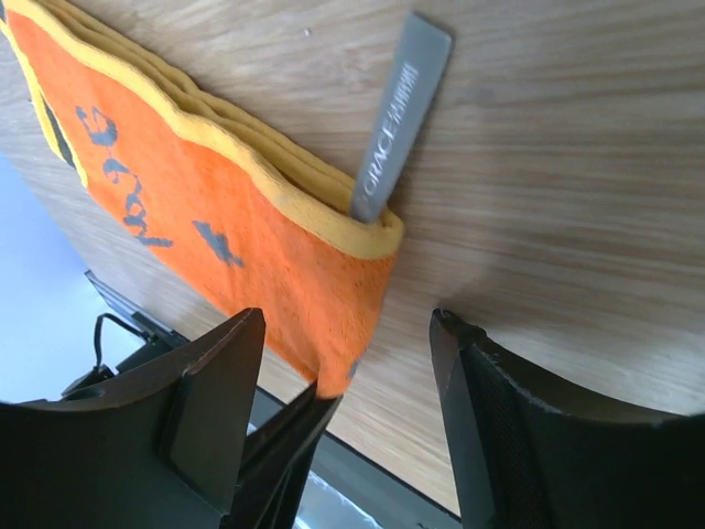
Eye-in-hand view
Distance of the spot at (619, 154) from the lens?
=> 8 cm
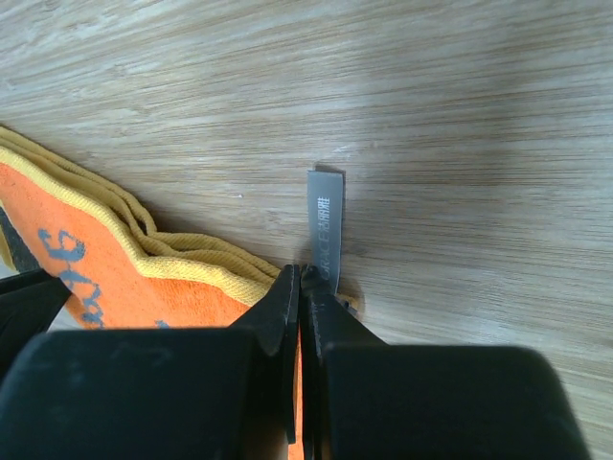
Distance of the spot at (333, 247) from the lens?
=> 14 cm
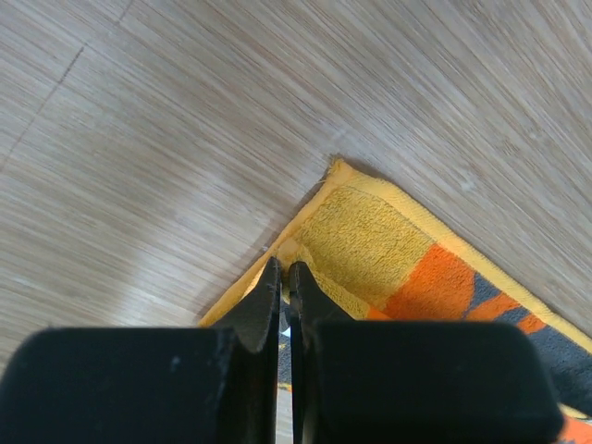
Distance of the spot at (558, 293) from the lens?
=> 21 cm
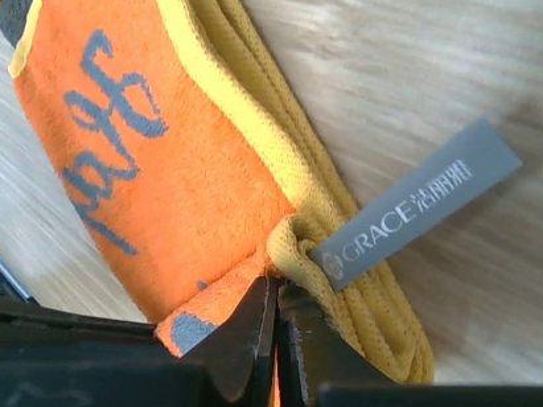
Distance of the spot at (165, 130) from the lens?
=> 17 cm
